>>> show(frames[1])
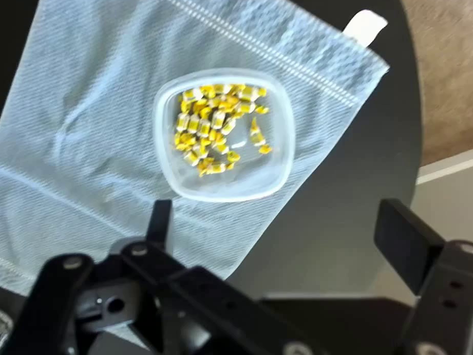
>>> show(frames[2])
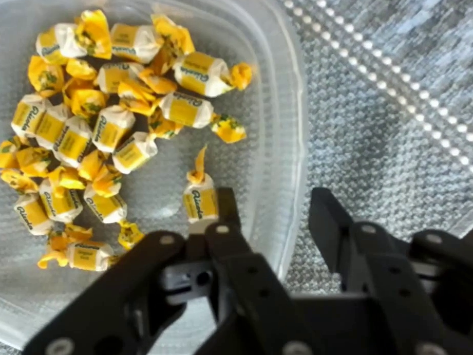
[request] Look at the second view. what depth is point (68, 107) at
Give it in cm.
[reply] 19.0 cm
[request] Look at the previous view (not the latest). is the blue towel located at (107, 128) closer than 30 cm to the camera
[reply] no
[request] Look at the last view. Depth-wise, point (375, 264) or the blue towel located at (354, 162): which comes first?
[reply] point (375, 264)
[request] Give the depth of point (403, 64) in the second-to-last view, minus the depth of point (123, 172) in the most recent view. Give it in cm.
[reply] 29.6 cm
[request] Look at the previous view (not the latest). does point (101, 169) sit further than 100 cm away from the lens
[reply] no
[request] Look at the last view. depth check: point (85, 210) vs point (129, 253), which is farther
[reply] point (85, 210)
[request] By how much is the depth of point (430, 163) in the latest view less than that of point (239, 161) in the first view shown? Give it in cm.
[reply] 35.8 cm
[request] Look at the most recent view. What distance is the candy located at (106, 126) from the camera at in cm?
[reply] 18.0 cm
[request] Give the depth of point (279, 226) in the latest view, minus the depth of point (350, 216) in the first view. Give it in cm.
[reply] -39.6 cm
